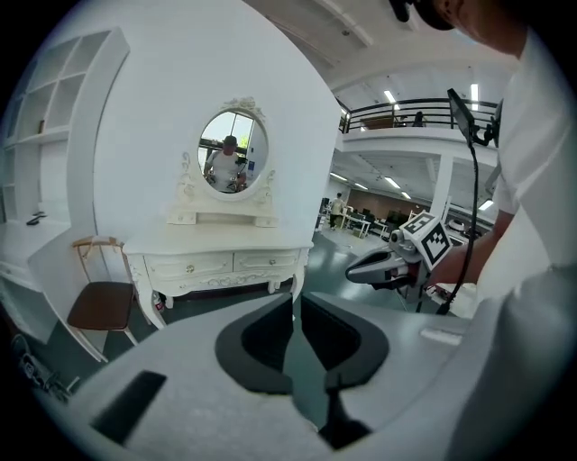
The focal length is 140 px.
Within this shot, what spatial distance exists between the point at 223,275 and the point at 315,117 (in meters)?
1.481

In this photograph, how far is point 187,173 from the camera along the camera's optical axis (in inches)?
28.28

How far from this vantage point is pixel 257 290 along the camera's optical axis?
1.401 meters

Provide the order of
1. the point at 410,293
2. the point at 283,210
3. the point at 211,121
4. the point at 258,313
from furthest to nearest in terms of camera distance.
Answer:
the point at 283,210 > the point at 211,121 > the point at 410,293 > the point at 258,313

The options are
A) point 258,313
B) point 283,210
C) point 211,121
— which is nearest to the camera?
point 258,313

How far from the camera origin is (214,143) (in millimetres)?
787

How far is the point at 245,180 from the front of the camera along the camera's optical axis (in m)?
0.984

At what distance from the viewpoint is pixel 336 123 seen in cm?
120.8

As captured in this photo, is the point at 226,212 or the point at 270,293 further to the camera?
the point at 270,293

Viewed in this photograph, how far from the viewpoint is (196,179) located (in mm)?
767

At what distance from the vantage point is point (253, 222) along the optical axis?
100.5cm

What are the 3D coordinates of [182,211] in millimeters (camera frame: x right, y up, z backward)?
(-655, 114, -680)

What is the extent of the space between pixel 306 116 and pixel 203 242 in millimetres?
1281

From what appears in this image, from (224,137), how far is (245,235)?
73.3cm

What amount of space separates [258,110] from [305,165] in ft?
2.002

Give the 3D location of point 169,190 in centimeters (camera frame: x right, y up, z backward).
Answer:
(-79.7, 25.8, -68.4)

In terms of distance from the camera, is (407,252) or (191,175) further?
(191,175)

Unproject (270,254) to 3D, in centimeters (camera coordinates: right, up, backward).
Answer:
(-12.4, -14.2, -77.8)

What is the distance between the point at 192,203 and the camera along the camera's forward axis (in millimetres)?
798

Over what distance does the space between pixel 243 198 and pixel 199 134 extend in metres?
0.543

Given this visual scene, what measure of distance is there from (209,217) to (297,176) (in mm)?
805

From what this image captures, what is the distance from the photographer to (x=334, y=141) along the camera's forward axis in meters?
1.285
